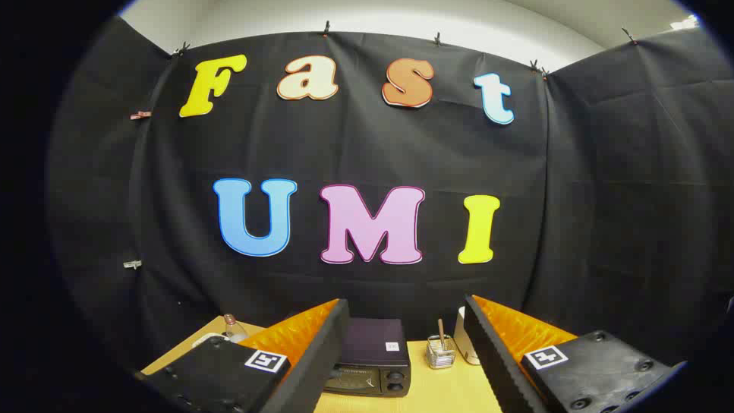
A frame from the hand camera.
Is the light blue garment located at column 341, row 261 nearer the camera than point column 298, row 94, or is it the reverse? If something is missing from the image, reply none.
none
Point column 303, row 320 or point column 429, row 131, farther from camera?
point column 429, row 131
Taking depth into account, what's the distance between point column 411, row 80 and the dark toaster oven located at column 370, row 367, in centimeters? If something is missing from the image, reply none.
107.4 cm
